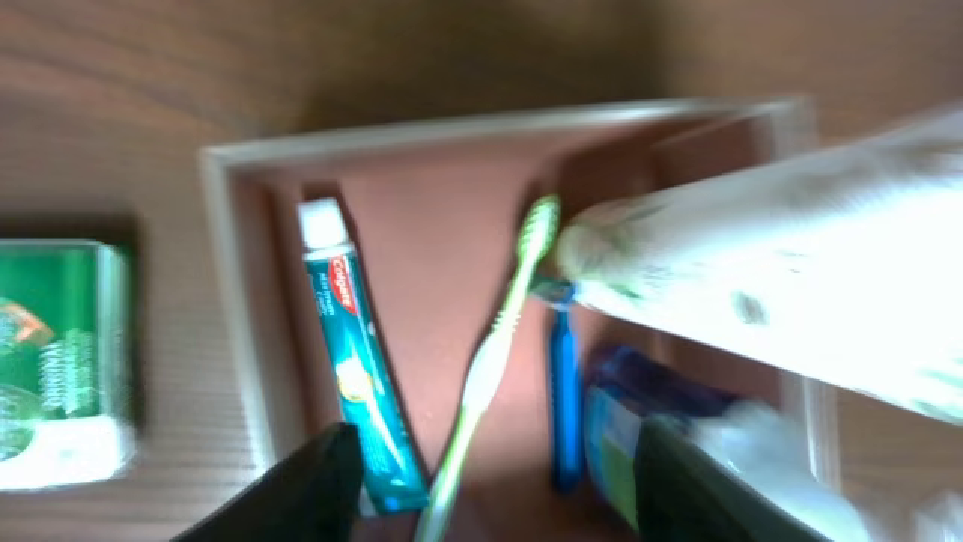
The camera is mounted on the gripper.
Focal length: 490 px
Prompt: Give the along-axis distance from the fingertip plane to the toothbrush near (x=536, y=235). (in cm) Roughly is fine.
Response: 15 centimetres

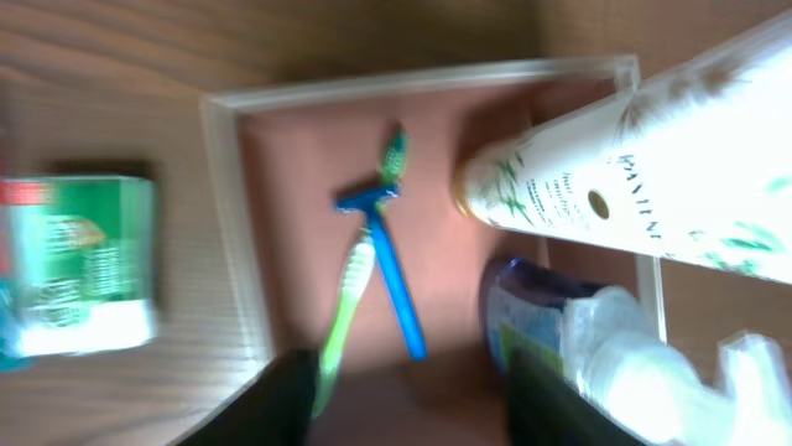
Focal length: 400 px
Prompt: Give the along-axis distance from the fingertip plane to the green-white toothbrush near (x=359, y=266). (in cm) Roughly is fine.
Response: 15 centimetres

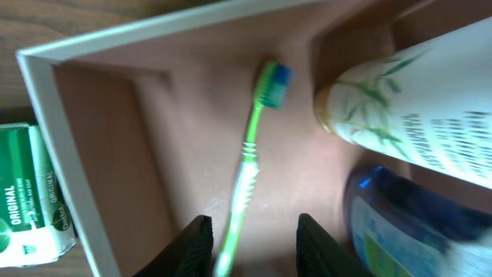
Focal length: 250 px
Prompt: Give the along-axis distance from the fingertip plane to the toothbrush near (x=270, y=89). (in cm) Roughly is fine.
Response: 10 centimetres

